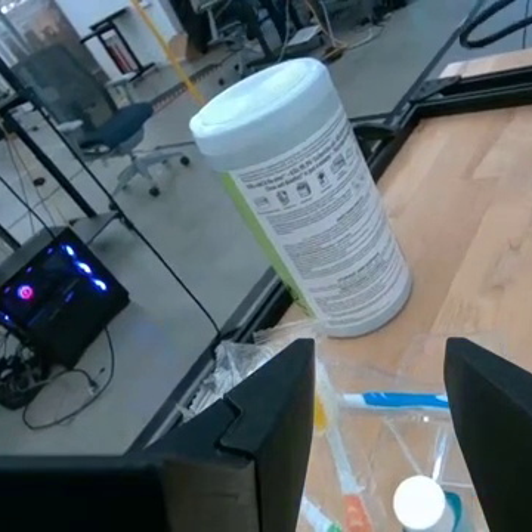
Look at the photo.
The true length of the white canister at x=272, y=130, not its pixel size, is 22.5 cm.
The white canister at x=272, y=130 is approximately 9.9 cm in width.
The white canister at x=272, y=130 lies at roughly 30.4 cm from the camera.
